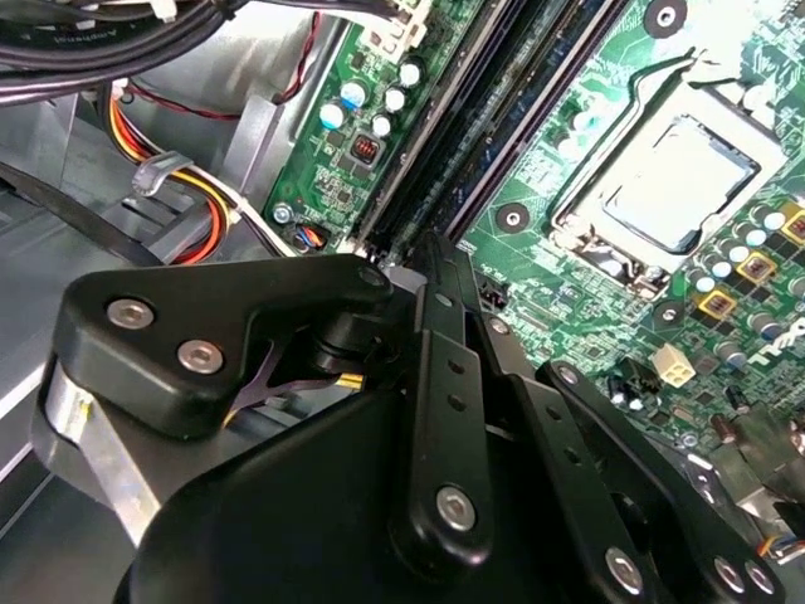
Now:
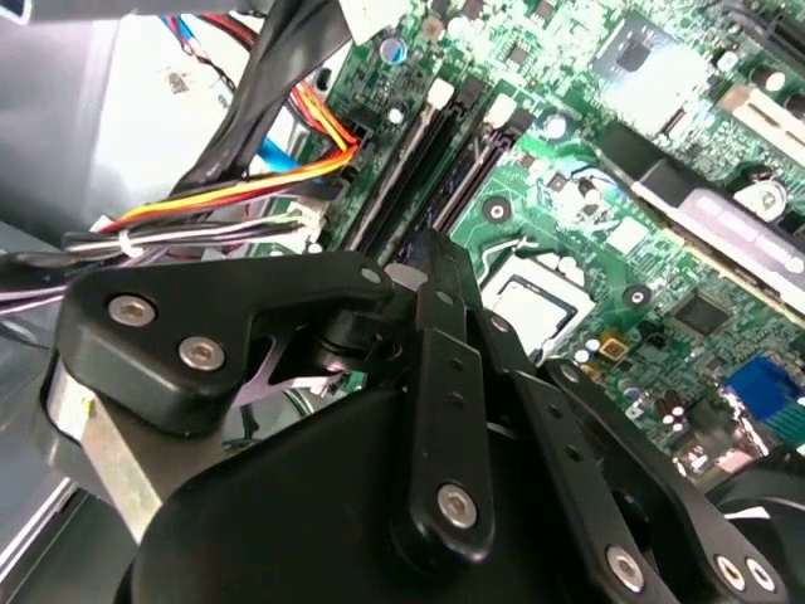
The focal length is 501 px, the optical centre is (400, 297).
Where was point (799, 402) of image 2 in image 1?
out of view
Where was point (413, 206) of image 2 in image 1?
[551, 5]
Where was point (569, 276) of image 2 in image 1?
[756, 115]
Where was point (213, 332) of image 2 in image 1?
on the gripper
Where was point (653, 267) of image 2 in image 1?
out of view
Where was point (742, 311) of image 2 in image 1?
out of view
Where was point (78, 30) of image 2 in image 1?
out of view
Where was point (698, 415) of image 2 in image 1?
out of view
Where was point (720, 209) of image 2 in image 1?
out of view
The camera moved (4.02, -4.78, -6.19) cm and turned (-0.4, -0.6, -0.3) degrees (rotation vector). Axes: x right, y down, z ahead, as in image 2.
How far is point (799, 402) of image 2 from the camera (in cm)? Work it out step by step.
In image 1: out of view, so can't triangulate
Estimated depth ≈ 20.7 cm
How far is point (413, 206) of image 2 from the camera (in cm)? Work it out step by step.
In image 1: (551, 5)
Lens distortion: small
Without the rotation = (551, 5) rotated by (0.4, 0.6, 0.3) degrees = (559, 0)
Disparity in y = 0 − 206 = -206 px
Pixels from centre = 0 − 297 = -297 px
Depth = (focal length × move down − pixels from centre × move ahead) / disparity = (501 × (-4.78) − (-297) × (-6.19)) / (-206) = (-2394.78 − 1838.43) / (-206) = -4233.21 / (-206) = 20.5 cm
